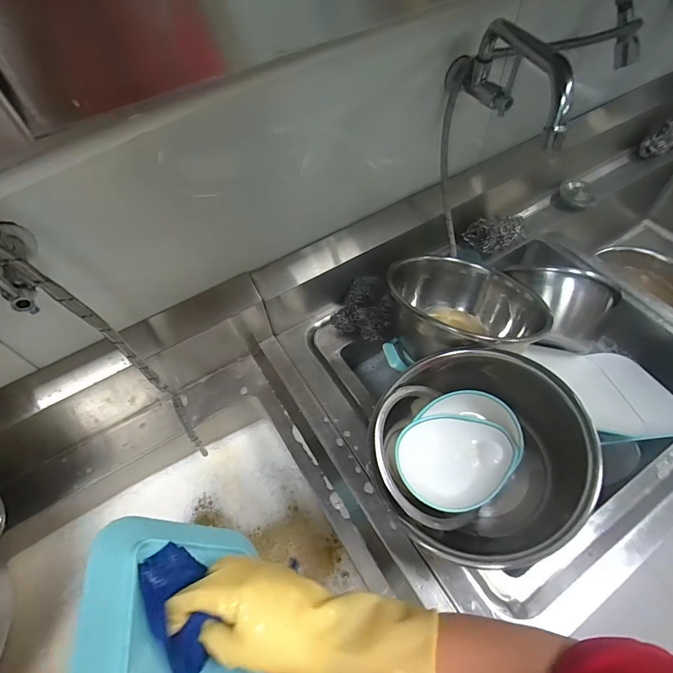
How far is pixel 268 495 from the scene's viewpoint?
67.3 cm

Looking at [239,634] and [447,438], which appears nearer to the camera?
[239,634]

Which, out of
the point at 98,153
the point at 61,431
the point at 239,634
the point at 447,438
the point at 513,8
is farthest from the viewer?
the point at 61,431

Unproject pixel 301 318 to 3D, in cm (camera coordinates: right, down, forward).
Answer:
(-6.5, -3.4, 74.1)

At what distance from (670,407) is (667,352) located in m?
0.170

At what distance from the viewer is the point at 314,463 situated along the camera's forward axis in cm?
59.1

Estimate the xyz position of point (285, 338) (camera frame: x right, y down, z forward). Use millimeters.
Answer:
(-91, 4, 713)

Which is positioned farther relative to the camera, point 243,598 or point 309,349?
point 309,349

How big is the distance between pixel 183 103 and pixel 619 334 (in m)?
0.856

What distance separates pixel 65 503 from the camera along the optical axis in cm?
60.4

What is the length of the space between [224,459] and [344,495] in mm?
253

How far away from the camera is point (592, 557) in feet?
1.672

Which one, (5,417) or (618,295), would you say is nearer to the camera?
(5,417)

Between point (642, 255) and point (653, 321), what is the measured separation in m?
0.360

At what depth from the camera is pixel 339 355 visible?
69.6 centimetres

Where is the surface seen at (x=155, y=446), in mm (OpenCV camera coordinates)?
(-301, 183, 661)

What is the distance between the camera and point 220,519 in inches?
26.02

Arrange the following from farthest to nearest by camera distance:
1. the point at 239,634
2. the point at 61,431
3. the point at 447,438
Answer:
the point at 61,431 → the point at 447,438 → the point at 239,634

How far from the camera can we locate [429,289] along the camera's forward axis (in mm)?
702

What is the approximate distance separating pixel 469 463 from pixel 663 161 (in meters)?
1.142

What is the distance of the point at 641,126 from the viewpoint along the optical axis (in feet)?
3.513

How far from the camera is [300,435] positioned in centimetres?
61.4

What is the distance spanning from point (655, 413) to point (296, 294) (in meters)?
0.628
